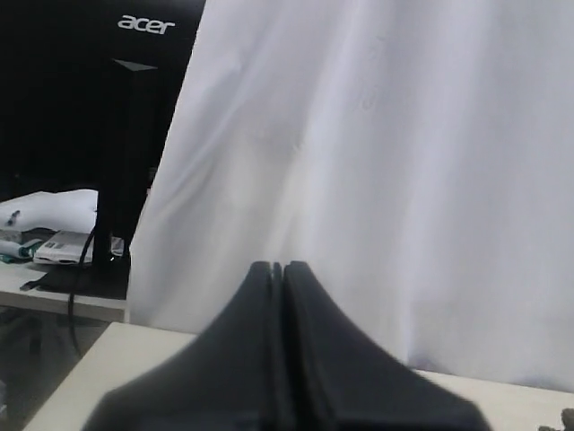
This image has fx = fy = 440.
Input: Is the black Acer monitor at (135, 108) less than 1 m from the camera?
Output: yes
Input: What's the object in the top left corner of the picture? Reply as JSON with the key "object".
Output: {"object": "black Acer monitor"}
Input: Quick one: depth of pixel (156, 73), in m?
Output: 0.786
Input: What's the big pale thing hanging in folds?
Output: a white curtain
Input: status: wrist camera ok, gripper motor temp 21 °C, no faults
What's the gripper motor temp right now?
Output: 21 °C
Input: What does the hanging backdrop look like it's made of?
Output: It looks like thin white fabric.
